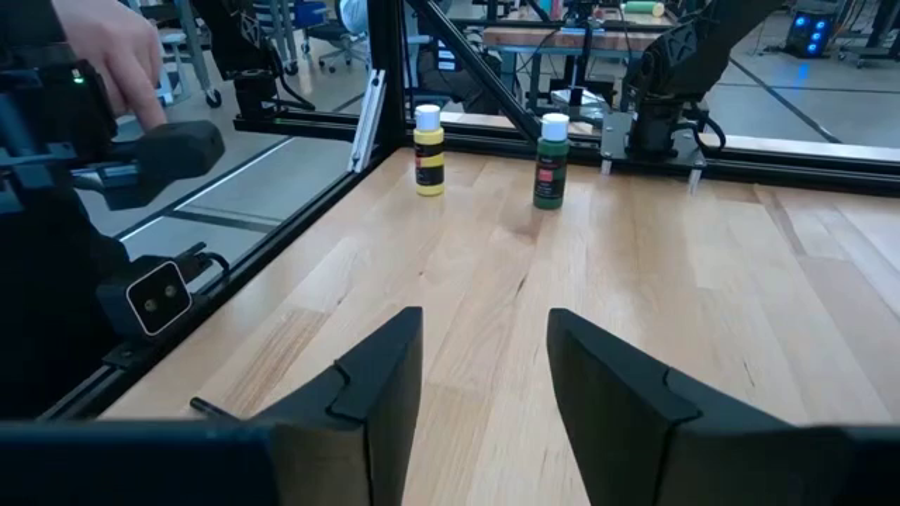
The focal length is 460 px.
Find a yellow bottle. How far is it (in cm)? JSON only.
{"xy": [429, 132], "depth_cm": 50.2}
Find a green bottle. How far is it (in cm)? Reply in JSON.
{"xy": [554, 121], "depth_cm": 46.5}
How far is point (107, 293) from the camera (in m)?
0.303
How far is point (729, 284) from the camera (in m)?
0.391
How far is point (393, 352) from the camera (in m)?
0.079
